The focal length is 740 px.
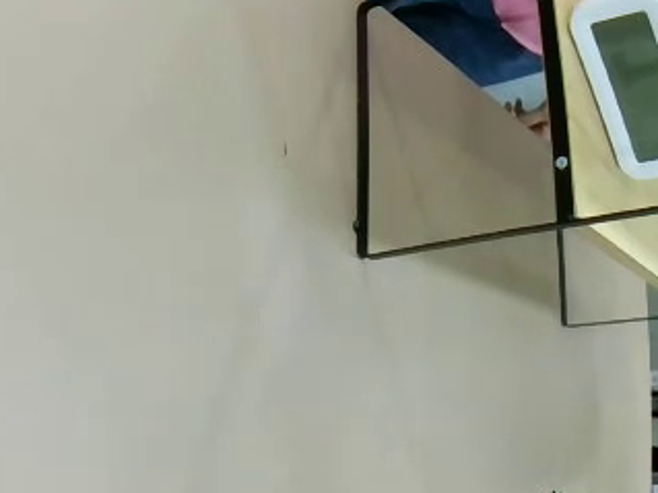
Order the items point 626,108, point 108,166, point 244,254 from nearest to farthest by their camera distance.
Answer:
point 108,166
point 244,254
point 626,108

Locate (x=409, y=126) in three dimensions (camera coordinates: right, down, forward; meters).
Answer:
(0.065, -0.098, 0.598)

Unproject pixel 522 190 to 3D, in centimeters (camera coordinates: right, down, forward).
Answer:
(20.8, -6.3, 78.5)

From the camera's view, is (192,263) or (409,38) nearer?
(192,263)

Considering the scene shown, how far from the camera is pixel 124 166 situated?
14.08 inches

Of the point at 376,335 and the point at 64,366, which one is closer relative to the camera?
the point at 64,366

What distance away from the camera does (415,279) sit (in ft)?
1.860

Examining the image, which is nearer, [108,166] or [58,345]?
[58,345]

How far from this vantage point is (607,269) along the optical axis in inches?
41.48

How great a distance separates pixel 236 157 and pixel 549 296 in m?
0.514

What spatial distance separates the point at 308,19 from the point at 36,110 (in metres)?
0.244

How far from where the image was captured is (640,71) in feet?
1.517

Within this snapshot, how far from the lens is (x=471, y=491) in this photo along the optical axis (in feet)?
1.934

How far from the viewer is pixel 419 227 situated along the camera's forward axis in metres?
0.585

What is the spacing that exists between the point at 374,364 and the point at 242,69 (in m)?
0.214

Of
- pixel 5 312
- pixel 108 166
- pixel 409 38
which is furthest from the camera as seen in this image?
pixel 409 38

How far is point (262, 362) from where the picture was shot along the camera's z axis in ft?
1.354

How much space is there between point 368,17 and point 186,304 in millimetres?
305

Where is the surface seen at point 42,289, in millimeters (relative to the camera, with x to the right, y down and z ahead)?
(-124, 17, 307)

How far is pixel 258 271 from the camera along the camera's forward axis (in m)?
0.425

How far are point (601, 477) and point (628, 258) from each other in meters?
0.495

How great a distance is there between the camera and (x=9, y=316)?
0.955 feet

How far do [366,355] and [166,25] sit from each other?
249 mm
